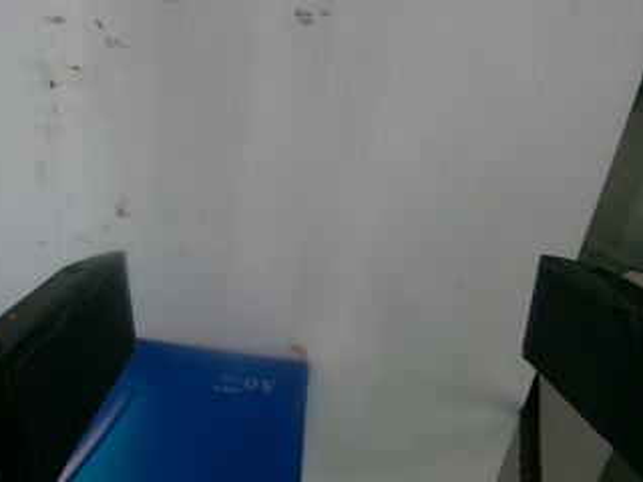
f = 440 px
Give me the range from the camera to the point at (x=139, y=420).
Maybe 8.2 inches.
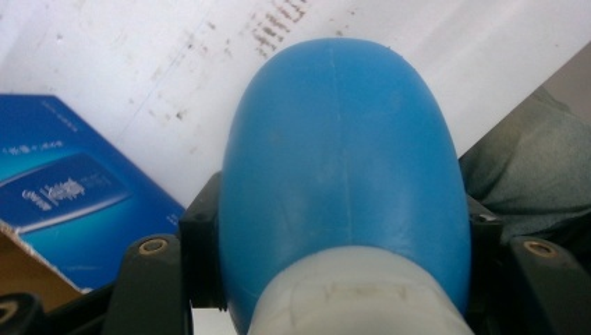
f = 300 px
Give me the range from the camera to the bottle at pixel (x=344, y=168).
Maybe 2.7 inches.
